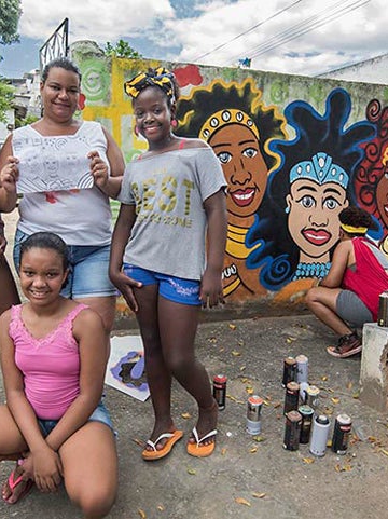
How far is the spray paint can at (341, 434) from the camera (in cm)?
262.3
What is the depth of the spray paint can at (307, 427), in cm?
269.7
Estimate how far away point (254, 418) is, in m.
2.795
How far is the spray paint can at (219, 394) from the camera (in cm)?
305.1
